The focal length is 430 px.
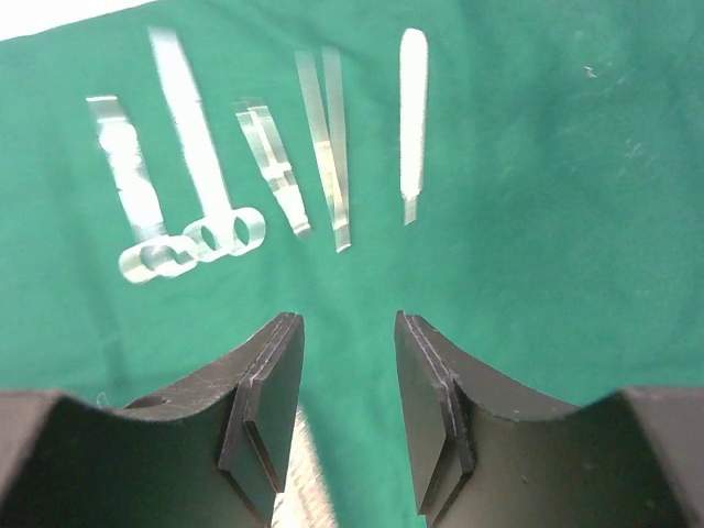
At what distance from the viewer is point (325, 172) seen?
30.2 centimetres

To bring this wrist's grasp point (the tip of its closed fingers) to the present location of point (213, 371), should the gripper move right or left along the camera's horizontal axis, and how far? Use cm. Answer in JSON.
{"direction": "left", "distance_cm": 2.6}

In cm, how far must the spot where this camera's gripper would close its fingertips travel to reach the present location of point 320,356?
19.7

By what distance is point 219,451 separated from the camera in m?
0.06

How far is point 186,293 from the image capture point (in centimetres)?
34.3

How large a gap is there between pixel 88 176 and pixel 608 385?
419 mm

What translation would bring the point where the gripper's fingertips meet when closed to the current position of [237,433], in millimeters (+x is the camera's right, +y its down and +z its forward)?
(-16, 10, -78)

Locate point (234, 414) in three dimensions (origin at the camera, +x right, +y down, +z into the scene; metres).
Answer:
(-0.019, 0.025, 0.071)

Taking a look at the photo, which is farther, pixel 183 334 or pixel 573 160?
pixel 183 334

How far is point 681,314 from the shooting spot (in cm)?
28.9

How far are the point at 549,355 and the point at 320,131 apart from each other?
22.7 centimetres

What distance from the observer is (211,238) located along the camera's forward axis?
0.33 metres

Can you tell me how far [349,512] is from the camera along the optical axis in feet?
1.22

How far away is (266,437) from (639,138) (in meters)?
0.29

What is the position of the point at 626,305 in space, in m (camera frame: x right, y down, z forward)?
(0.189, 0.029, 0.293)

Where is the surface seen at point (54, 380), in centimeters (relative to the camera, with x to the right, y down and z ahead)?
(-26.6, 10.6, 38.6)

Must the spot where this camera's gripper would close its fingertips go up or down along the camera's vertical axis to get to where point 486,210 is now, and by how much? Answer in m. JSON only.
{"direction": "up", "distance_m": 0.054}

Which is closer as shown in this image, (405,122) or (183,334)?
(405,122)

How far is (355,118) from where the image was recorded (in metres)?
0.29

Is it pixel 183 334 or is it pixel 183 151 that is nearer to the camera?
pixel 183 151

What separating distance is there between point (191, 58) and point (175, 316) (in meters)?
0.20

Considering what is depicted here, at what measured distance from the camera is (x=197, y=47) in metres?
0.29

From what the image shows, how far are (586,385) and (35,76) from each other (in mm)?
465

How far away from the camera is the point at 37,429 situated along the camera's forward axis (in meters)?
0.03

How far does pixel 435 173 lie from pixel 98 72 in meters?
0.25

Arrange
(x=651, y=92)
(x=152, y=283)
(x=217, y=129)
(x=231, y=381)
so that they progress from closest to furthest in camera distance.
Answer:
1. (x=231, y=381)
2. (x=651, y=92)
3. (x=217, y=129)
4. (x=152, y=283)

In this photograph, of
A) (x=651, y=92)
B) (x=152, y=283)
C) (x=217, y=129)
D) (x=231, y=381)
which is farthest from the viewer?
(x=152, y=283)
